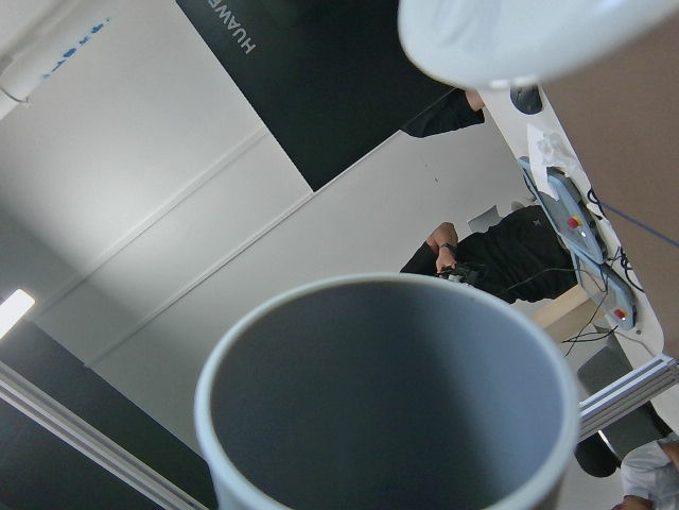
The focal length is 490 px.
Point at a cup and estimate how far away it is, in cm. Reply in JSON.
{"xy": [366, 392], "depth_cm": 14.8}
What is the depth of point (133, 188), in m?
2.591
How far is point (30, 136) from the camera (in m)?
2.468
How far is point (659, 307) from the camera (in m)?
0.857
